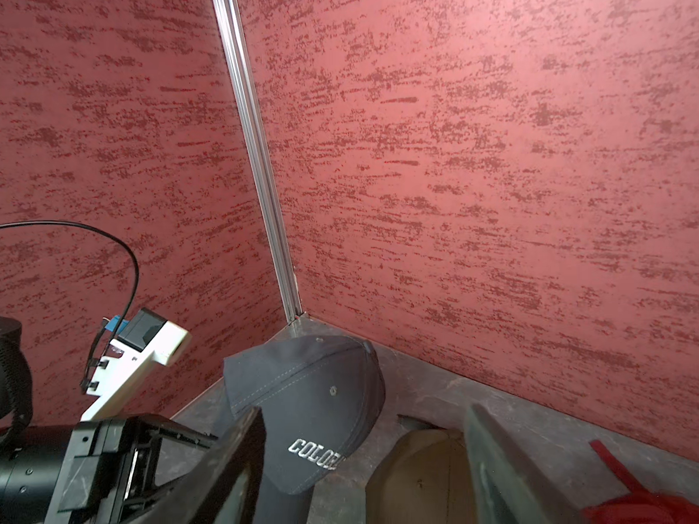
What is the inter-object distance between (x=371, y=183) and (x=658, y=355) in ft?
1.553

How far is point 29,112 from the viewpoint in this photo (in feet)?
1.360

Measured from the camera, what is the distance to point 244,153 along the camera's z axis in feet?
2.199

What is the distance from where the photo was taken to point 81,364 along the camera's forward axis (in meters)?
0.508

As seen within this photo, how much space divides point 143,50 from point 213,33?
139 millimetres

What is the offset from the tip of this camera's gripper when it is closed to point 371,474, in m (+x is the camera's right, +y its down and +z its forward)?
(0.024, 0.245, 0.347)

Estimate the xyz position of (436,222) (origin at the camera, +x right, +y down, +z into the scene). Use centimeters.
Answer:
(14.7, -6.3, 49.0)

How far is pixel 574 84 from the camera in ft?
1.041

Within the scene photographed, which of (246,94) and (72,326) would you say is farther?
(246,94)

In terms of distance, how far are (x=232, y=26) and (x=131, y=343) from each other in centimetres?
58.8

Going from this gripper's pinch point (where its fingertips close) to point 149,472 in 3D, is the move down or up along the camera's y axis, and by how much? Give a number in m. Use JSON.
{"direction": "down", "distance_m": 0.101}

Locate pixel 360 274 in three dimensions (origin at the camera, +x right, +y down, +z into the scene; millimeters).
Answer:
(26, 25, 655)

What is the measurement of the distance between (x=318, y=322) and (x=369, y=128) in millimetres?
480

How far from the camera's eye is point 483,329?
516 millimetres

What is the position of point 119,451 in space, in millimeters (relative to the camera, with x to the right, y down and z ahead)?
(-162, 125, 218)

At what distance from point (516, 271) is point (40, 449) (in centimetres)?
53.2

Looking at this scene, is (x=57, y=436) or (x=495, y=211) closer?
(x=57, y=436)

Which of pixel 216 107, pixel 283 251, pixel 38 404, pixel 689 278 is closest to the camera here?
pixel 689 278

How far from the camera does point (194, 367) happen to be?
664mm

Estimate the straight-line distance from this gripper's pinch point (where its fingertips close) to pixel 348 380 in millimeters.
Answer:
233

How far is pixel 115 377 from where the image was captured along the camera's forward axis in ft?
0.835

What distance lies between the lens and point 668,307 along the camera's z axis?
1.130 ft

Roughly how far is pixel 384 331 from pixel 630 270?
44.7cm

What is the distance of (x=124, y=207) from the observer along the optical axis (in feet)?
1.689

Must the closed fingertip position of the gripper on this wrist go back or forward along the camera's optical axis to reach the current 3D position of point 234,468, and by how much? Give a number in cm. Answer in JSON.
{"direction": "back", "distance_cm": 2.2}

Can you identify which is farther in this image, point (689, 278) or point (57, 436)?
point (689, 278)

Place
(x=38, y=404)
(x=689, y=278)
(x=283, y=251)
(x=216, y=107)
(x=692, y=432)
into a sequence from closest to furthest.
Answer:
(x=689, y=278), (x=692, y=432), (x=38, y=404), (x=216, y=107), (x=283, y=251)
